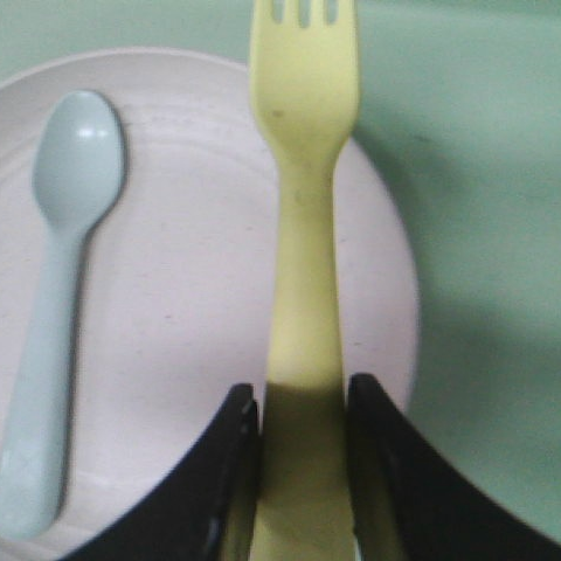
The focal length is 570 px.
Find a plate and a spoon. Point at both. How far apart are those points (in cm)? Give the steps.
Plate: at (185, 351), depth ≈ 21.6 cm
Spoon: at (55, 291), depth ≈ 21.9 cm
Offset across the image ≈ 5.4 cm
Depth offset = 21.9 - 21.6 = 0.3 cm
Distance = √(offset across the image² + depth offset²) = √(5.4² + 0.3²) = 5.4 cm
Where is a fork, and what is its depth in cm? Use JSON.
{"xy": [304, 209], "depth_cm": 12.4}
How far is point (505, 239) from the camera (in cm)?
22.5
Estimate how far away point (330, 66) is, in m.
0.137
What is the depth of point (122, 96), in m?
0.230
